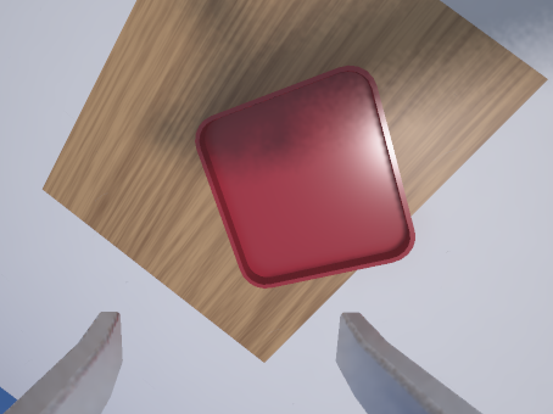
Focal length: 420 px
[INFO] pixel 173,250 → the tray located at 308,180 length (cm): 18
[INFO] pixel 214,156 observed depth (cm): 45
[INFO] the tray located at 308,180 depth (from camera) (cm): 44
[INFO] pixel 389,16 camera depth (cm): 40
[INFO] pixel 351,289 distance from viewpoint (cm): 47
